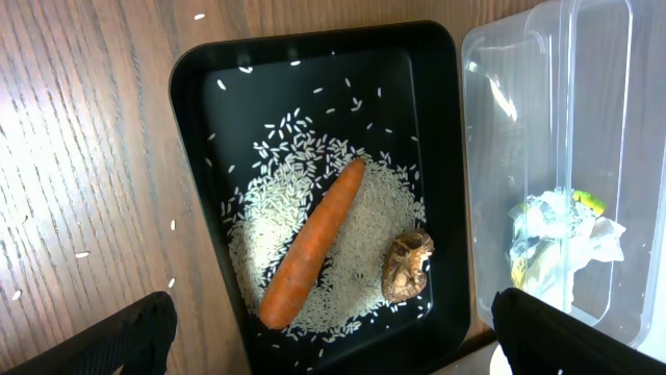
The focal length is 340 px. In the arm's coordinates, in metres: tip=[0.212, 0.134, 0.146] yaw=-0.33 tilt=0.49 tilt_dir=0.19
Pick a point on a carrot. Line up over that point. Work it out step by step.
Carrot: at (287, 291)
Spot straight below the gripper: (239, 193)
Gap right in the image ≈ 0.025 m
Gap up in the image ≈ -0.066 m
Image right, in the arm's axes = (cos(yaw), sin(yaw)) = (cos(-0.33), sin(-0.33)) = (0.946, -0.324)
Image up, in the arm's axes = (-sin(yaw), cos(yaw)) = (0.324, 0.946)
Move = gap right × image right + gap up × image up = 0.025 × (0.946, -0.324) + (-0.066) × (0.324, 0.946) = (0.002, -0.071) m
Goal = tip + move = (0.212, 0.134) + (0.002, -0.071) = (0.214, 0.063) m
Length of the move = √(0.002² + (-0.071)²) = 0.071 m
Lined up before the move (within 0.02 m)? 0.071 ≥ 0.02, so no
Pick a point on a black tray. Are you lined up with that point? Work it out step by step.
Black tray: at (396, 57)
Spot straight below the gripper: (239, 193)
Gap right in the image ≈ 0.123 m
Gap up in the image ≈ 0.096 m
Image right, in the arm's axes = (cos(yaw), sin(yaw)) = (cos(-0.33), sin(-0.33)) = (0.946, -0.324)
Image up, in the arm's axes = (-sin(yaw), cos(yaw)) = (0.324, 0.946)
Move = gap right × image right + gap up × image up = 0.123 × (0.946, -0.324) + 0.096 × (0.324, 0.946) = (0.147, 0.051) m
Goal = tip + move = (0.212, 0.134) + (0.147, 0.051) = (0.359, 0.185) m
Length of the move = √(0.147² + 0.051²) = 0.156 m
Lined up (within 0.02 m)? 0.156 ≥ 0.02, so no
